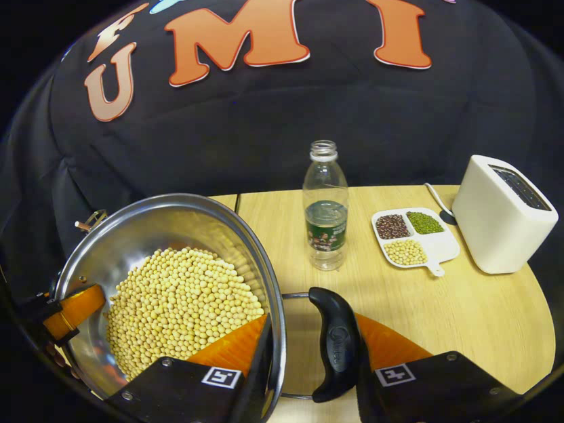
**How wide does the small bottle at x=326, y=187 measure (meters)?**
I'd say 0.057 m.

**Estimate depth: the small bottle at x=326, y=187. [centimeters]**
Estimated at 25.1 cm.

